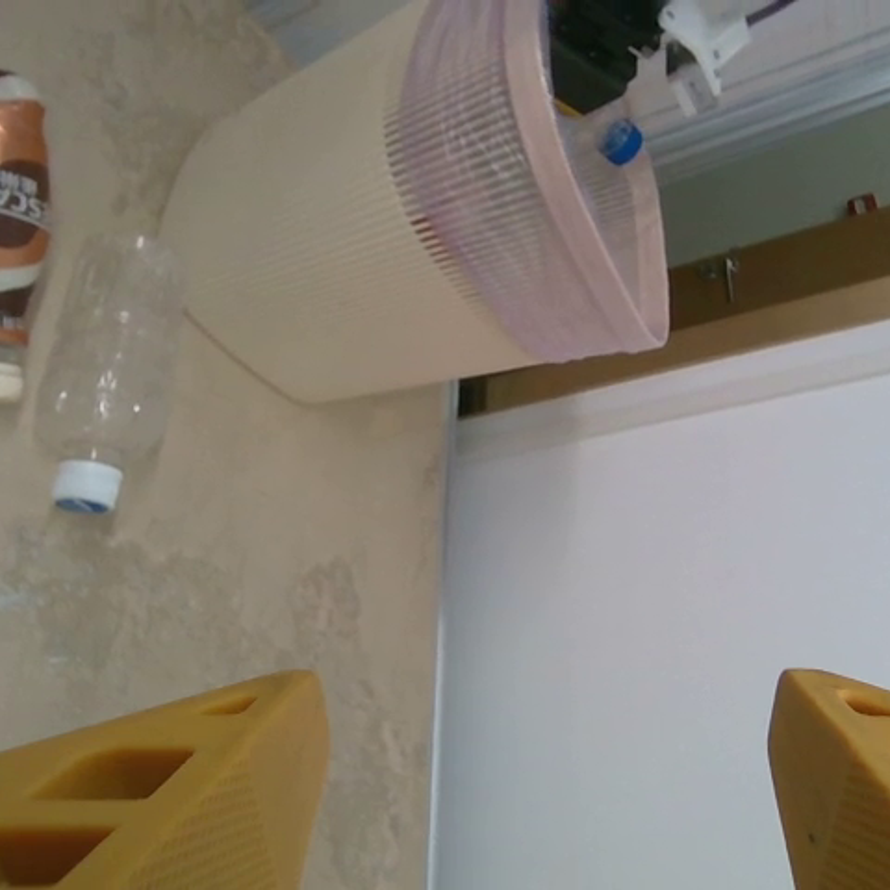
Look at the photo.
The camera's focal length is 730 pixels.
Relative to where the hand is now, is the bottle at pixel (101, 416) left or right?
Left
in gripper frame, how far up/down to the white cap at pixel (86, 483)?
11.6 centimetres down
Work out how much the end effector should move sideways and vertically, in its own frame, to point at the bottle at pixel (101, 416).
24.4 centimetres left, then 9.2 centimetres down
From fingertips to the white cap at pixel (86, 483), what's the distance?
36.9 centimetres
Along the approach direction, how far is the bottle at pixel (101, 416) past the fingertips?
28.4 centimetres
